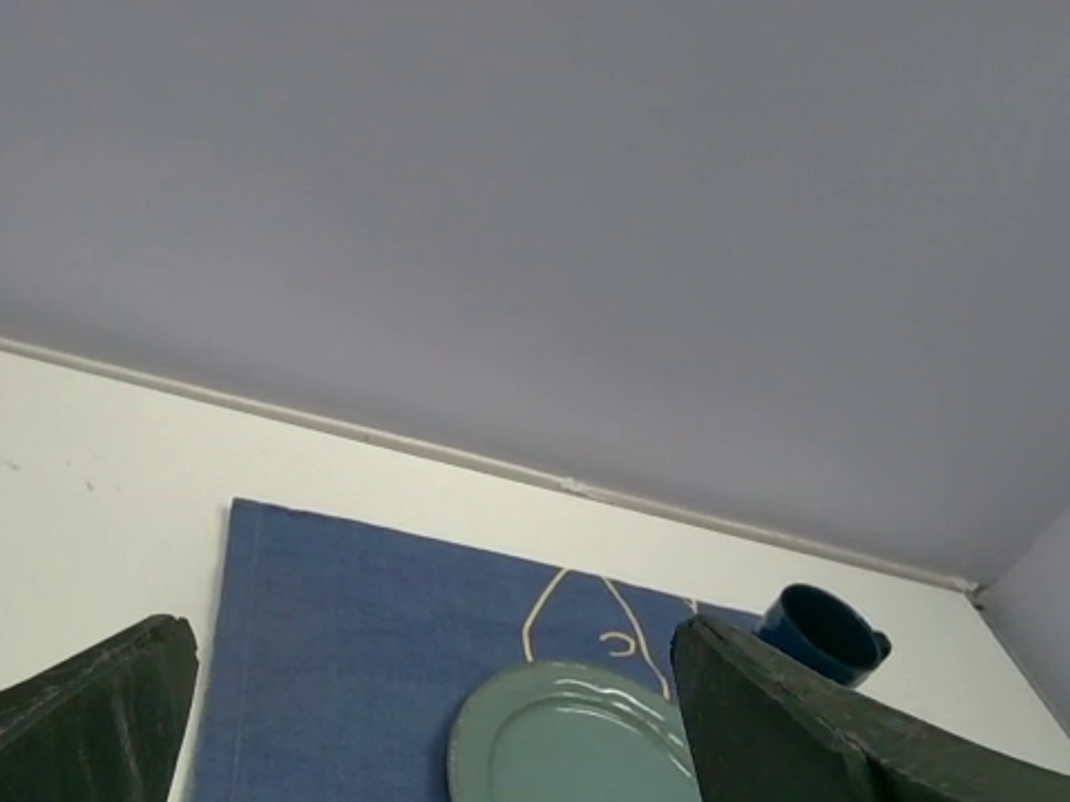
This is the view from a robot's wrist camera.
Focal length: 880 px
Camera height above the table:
422 millimeters
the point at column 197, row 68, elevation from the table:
242 millimeters
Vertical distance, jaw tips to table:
321 millimeters
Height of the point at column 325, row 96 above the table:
254 millimeters
